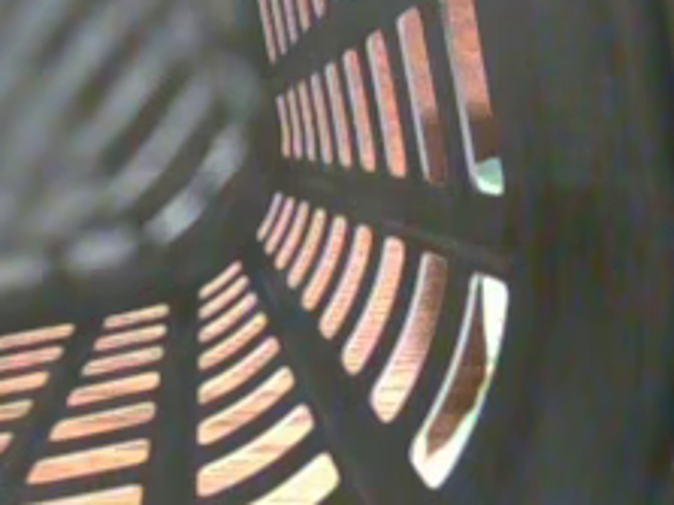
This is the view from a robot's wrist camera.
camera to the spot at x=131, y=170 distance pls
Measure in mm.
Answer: 325 mm.
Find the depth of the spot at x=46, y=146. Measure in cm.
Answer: 32.1 cm.
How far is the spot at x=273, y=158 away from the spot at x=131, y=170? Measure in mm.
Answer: 48 mm.
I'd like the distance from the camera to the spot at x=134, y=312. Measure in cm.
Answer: 32.2 cm.
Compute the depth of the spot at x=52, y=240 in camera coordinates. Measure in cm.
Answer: 32.5 cm.
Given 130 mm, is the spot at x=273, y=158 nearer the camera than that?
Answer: No.
